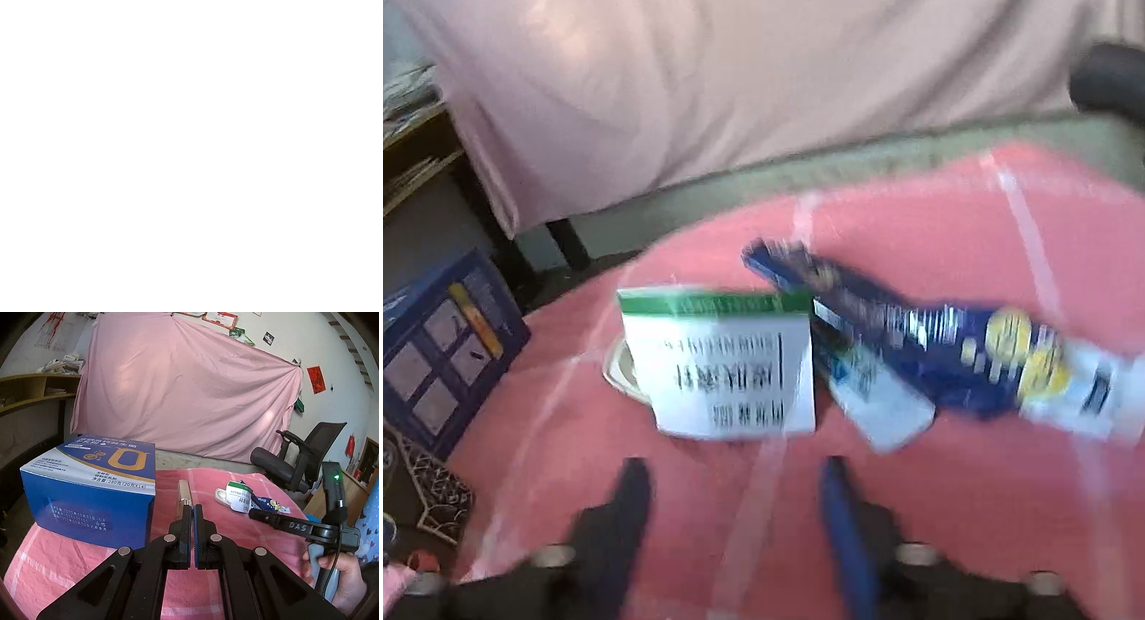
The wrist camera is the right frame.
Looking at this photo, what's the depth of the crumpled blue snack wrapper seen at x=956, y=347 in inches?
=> ~5.3 in
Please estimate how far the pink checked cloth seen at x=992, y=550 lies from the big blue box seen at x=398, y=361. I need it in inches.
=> ~10.3 in
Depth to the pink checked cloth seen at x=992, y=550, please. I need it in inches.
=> ~3.7 in
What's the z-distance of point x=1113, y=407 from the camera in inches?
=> ~4.0 in
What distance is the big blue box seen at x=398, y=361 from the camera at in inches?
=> ~6.7 in
